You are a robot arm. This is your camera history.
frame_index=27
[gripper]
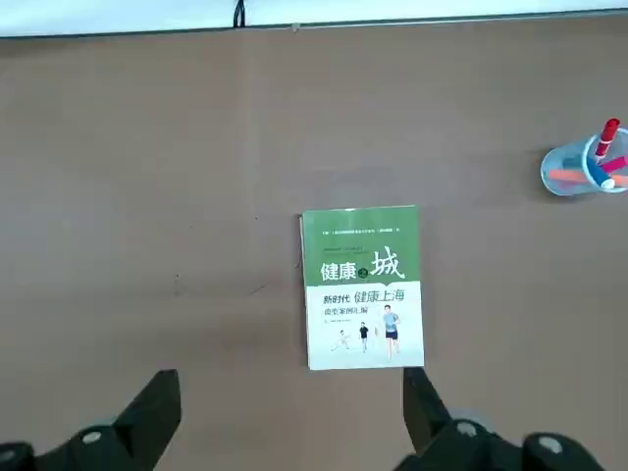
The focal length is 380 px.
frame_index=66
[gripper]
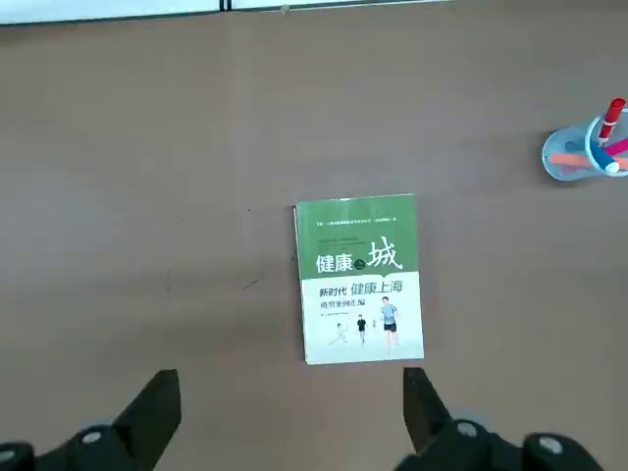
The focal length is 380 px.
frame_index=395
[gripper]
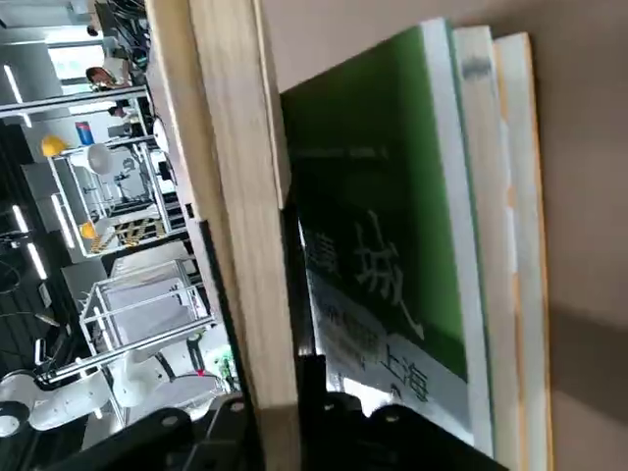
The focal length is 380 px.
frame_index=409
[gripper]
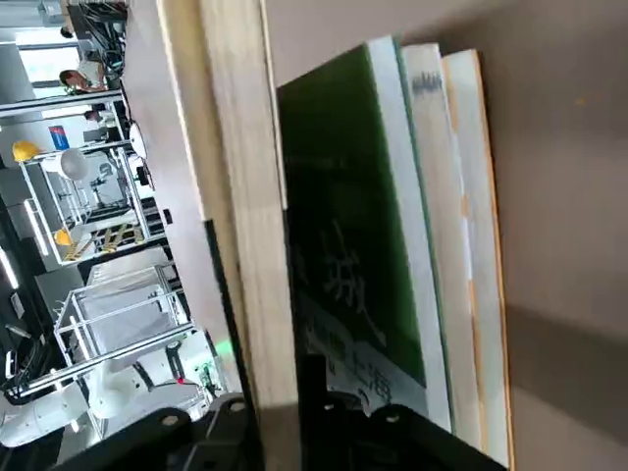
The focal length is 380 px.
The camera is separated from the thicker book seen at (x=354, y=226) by 14.4 cm.
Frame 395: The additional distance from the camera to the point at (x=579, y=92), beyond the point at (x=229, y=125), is 3.8 cm.
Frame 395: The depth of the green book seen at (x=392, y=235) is 14.6 cm.
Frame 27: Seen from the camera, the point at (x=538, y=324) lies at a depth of 61.9 cm.
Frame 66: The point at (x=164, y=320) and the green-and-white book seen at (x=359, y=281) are 30.9 cm apart.
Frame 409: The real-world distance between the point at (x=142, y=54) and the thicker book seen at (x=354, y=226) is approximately 89.3 cm.
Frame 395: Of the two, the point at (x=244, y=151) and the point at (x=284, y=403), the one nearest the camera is the point at (x=244, y=151).
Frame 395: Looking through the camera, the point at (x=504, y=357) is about 13.6 cm away.
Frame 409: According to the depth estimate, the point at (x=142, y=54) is 83.5 cm from the camera.
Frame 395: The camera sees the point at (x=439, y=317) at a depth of 13.3 cm.
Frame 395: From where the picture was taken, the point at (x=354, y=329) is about 21.2 cm away.
